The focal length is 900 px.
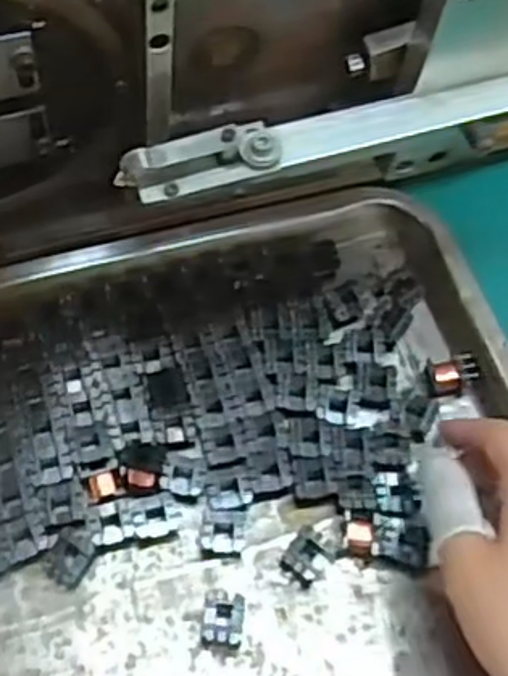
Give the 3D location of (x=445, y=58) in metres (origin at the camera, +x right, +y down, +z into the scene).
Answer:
(0.077, -0.112, 0.358)

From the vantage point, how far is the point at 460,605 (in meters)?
0.387

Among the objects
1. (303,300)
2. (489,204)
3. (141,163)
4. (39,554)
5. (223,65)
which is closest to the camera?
(141,163)

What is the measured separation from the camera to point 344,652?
43.4cm

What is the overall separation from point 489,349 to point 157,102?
0.221 m

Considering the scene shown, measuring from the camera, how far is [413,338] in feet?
1.636

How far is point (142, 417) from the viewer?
45.4 cm

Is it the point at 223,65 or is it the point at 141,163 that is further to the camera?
the point at 223,65

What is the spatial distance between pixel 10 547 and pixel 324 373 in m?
0.175

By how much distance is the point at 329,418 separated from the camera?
1.516 feet

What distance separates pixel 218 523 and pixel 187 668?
0.205 feet

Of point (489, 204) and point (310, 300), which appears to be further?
point (489, 204)

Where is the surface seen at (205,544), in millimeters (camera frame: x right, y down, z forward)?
(-24, 96, 447)

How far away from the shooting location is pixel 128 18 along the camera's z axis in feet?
1.089

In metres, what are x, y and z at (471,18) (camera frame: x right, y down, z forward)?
(0.084, -0.122, 0.340)

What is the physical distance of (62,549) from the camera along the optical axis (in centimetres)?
43.1

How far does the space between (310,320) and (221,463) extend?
0.089 m

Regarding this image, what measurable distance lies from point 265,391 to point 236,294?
54 millimetres

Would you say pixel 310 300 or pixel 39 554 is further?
pixel 310 300

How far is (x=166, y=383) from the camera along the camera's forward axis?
461 millimetres

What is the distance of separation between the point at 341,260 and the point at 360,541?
0.503 ft

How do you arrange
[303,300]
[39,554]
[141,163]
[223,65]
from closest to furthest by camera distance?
1. [141,163]
2. [223,65]
3. [39,554]
4. [303,300]

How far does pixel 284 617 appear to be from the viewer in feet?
1.436
